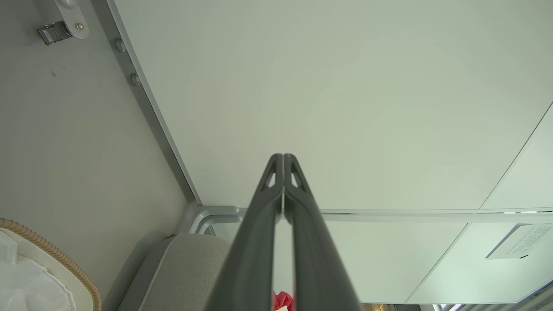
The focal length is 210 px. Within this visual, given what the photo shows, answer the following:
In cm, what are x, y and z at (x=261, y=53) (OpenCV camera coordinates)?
(-3.7, -24.0, 52.8)

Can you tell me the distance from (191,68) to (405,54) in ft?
1.770

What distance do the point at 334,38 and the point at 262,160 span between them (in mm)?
434

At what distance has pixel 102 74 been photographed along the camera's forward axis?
0.538 meters

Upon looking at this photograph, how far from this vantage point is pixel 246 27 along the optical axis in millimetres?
496

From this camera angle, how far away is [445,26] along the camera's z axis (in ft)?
1.449

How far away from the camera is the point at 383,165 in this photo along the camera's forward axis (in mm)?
695

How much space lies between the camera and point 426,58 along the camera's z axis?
48.4 cm

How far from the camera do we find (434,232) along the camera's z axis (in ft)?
2.828

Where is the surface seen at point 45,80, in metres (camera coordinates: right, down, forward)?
(-0.478, -0.140, 0.406)

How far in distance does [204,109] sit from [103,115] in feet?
0.859

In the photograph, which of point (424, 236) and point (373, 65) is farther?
point (424, 236)

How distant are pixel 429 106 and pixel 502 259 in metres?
0.994

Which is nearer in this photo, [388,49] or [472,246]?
[388,49]

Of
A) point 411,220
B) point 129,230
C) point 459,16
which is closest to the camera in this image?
point 459,16

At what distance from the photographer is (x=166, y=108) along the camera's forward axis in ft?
2.113

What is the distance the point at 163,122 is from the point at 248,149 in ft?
0.943

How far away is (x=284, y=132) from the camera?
663 mm

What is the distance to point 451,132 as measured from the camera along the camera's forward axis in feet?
1.941

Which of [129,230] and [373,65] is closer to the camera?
[373,65]

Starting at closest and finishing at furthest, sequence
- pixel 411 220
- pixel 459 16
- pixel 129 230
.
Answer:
1. pixel 459 16
2. pixel 129 230
3. pixel 411 220

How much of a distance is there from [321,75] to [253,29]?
0.663 ft

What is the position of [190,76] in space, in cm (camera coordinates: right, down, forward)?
(-23.8, -20.0, 57.8)
